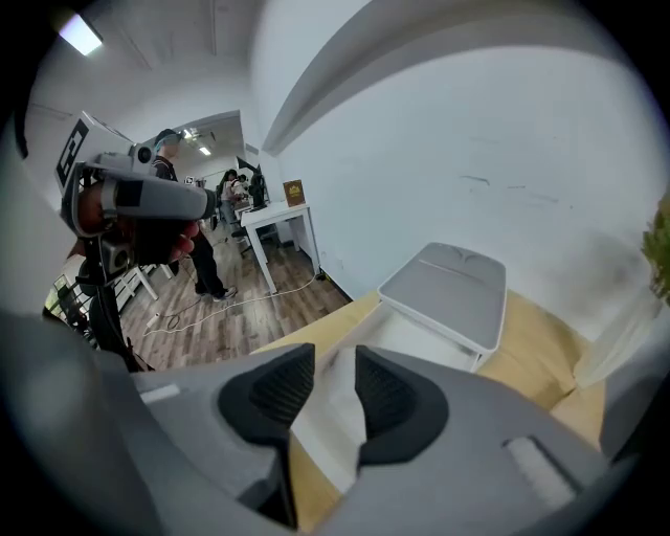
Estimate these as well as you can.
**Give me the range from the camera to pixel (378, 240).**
2.5 feet

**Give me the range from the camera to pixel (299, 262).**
6.9 feet

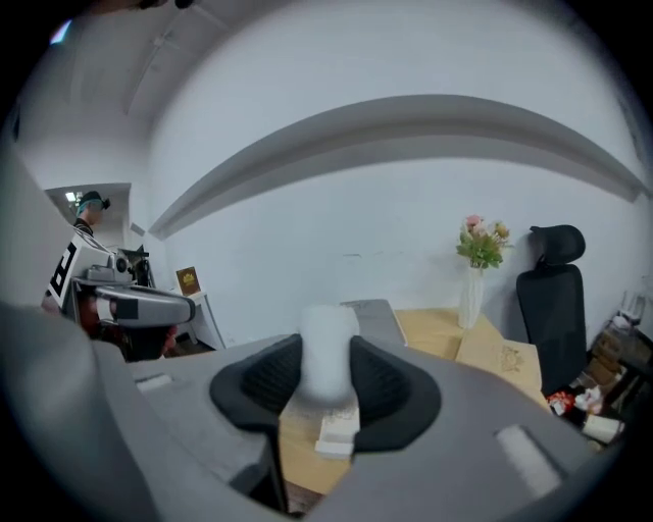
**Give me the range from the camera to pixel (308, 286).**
2.6 feet

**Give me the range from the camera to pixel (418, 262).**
1.9 feet

